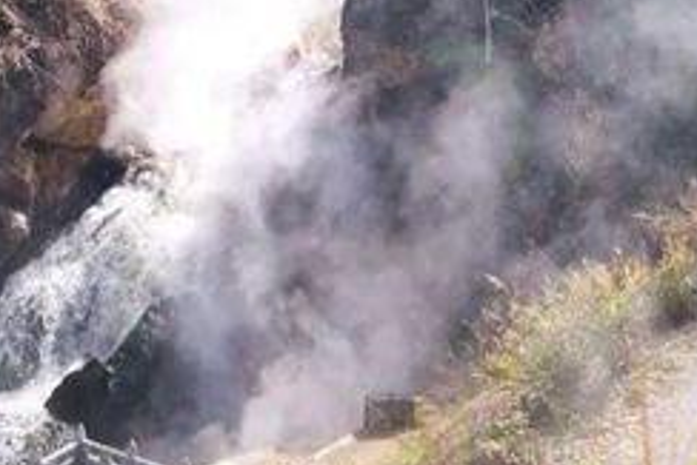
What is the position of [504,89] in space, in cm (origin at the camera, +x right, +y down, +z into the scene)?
(249, -230, 2216)

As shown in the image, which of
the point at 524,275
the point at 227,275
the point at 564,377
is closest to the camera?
the point at 564,377

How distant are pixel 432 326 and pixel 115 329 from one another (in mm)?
5930

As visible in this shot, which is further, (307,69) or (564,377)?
(307,69)

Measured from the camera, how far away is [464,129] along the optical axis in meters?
22.4

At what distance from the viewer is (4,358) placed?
77.5 ft

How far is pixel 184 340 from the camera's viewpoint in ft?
78.1

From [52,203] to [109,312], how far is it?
357cm

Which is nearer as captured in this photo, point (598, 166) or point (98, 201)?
point (598, 166)

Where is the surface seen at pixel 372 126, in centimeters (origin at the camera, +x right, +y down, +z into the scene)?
(42, -184, 2383)

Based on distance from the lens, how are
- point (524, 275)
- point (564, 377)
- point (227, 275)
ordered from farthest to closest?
point (227, 275)
point (524, 275)
point (564, 377)

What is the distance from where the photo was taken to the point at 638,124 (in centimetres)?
2034

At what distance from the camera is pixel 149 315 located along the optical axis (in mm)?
23948

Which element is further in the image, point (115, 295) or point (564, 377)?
point (115, 295)

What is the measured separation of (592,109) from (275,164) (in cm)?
677

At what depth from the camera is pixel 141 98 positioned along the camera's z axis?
91.3 ft

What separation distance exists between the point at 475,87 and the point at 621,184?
336 centimetres

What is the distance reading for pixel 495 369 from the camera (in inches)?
534

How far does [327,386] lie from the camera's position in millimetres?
22322

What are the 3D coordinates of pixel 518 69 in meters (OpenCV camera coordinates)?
(2.71, -2.61, 22.08)

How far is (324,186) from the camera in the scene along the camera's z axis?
965 inches

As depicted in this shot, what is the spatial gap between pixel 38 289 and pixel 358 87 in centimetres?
683

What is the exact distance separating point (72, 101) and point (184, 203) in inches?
131
